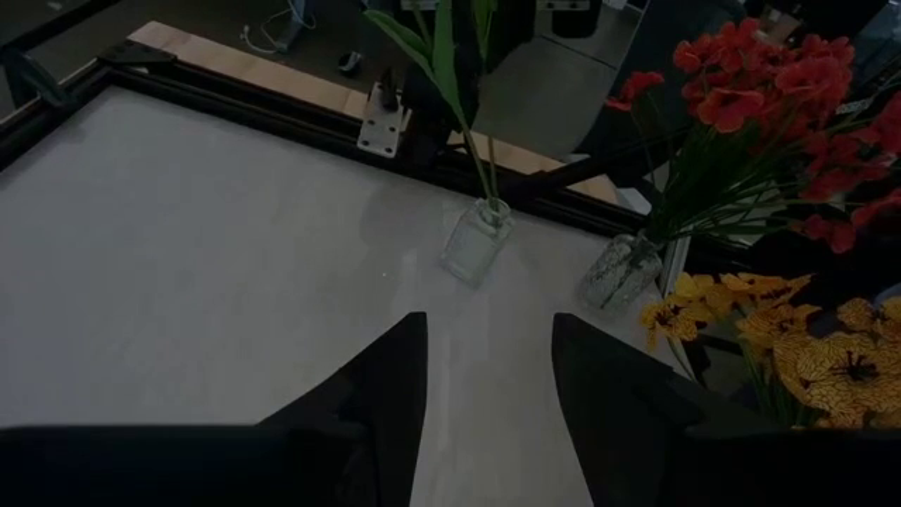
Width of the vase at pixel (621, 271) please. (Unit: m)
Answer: 0.062m wide.
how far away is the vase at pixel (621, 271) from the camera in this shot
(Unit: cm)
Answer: Roughly 51.9cm.
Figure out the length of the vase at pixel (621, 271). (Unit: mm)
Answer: Estimated 100mm.
